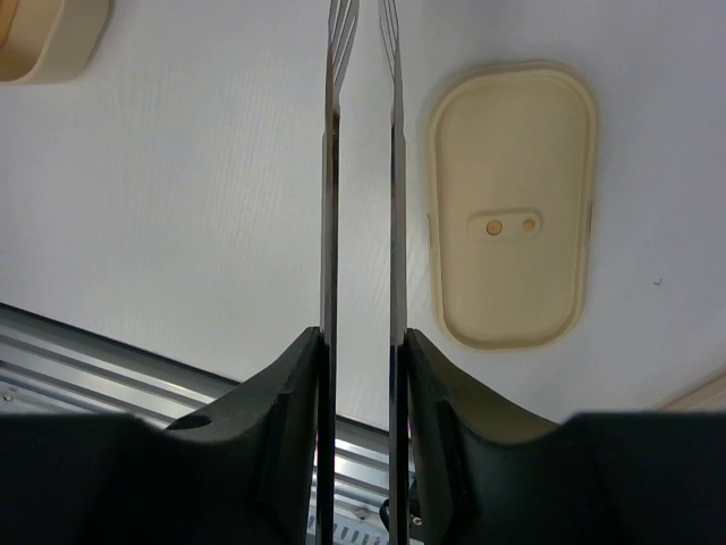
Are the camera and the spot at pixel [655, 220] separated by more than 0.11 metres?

yes

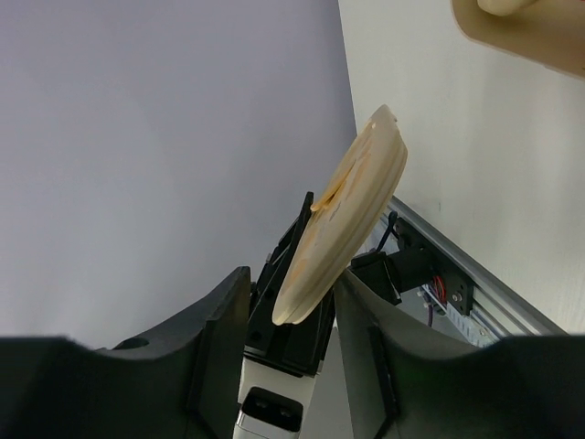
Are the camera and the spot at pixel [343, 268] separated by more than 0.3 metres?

no

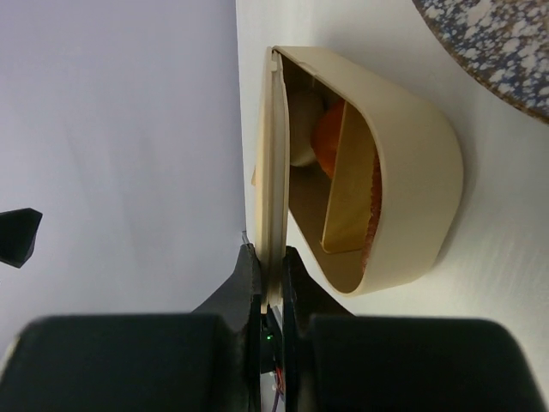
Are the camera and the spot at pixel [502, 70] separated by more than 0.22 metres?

no

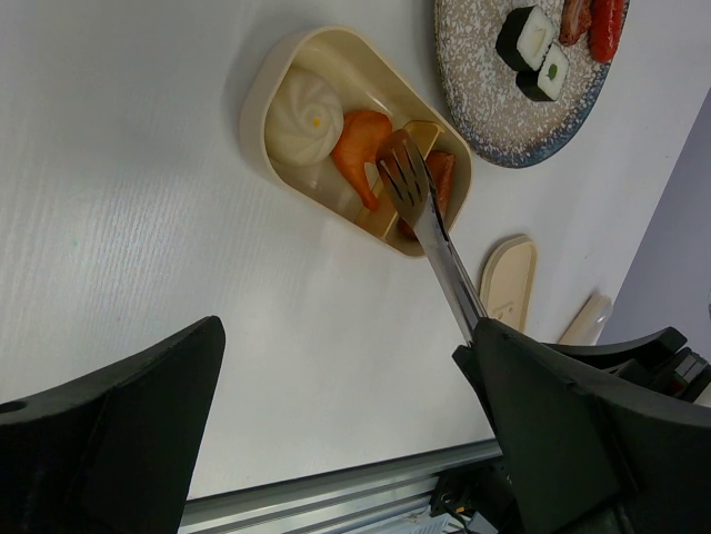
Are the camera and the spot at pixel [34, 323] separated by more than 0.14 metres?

yes

